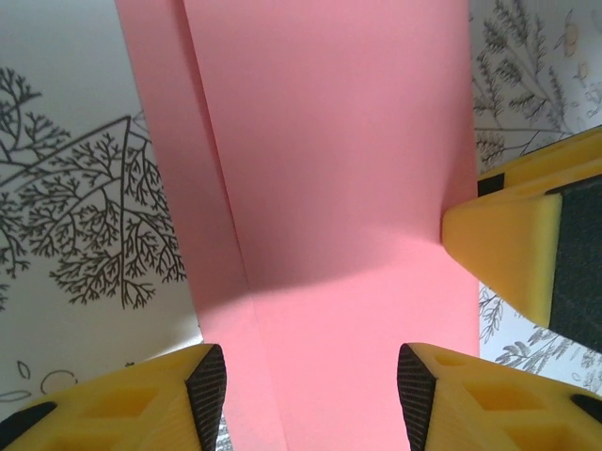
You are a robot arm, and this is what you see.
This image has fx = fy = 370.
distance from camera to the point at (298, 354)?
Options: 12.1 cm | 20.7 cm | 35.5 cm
12.1 cm
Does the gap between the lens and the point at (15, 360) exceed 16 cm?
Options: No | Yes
No
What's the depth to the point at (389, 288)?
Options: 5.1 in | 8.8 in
5.1 in
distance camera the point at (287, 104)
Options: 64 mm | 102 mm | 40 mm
102 mm
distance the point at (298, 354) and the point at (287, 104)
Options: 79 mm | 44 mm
79 mm
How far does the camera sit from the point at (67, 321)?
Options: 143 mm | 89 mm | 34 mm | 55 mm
89 mm
